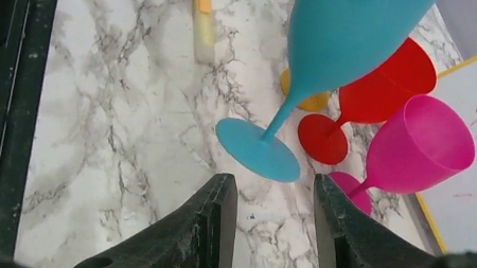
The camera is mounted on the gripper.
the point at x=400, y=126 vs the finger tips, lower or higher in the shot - higher
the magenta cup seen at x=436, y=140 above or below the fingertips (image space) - above
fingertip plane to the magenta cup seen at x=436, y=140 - 18.9 cm
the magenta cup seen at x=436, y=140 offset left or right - right by 16.0 cm
